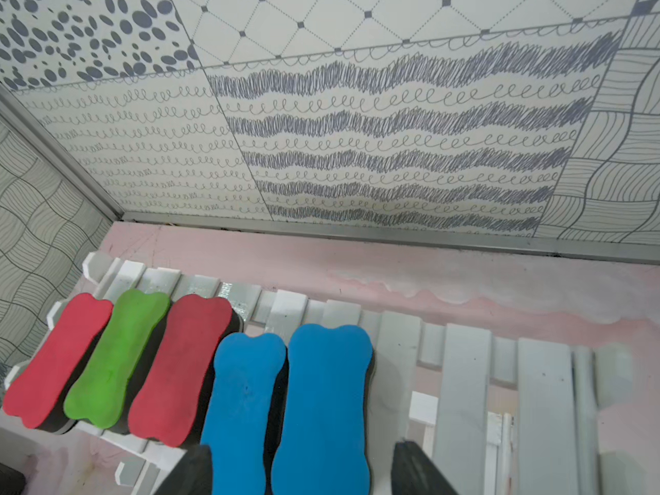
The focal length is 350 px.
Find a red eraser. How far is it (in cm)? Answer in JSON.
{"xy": [33, 396], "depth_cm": 18.6}
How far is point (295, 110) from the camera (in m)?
0.434
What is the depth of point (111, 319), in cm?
20.0
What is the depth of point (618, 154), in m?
0.364
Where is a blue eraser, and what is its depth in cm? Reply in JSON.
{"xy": [321, 474], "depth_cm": 13.5}
